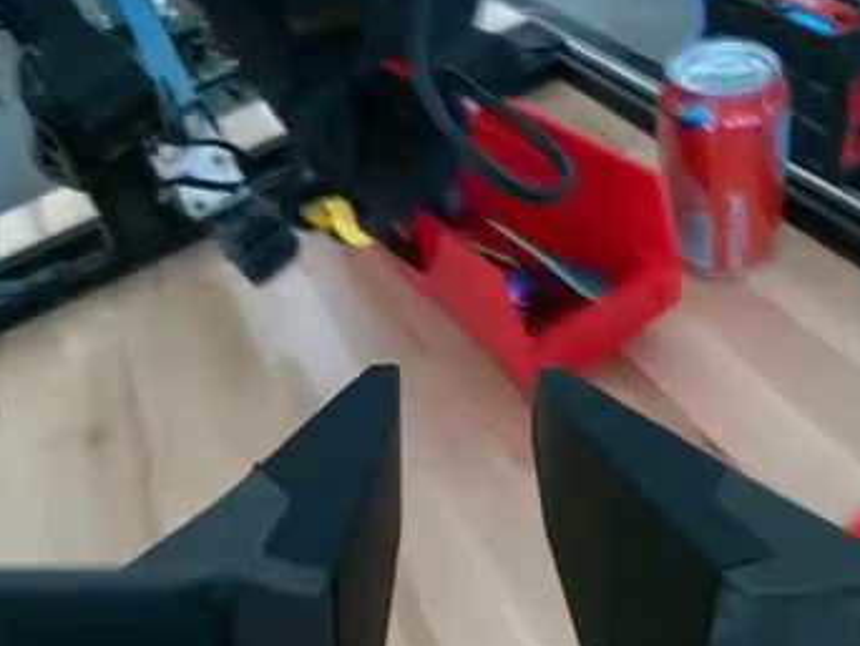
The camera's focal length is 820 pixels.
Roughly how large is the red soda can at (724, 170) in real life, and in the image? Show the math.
Real size ~ 13.2 cm
Endpoints: (724, 38), (724, 275)
Size in the image = 275 - 38 = 237 px
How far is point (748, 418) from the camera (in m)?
0.40
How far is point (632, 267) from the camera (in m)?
0.45
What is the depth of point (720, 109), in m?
0.41
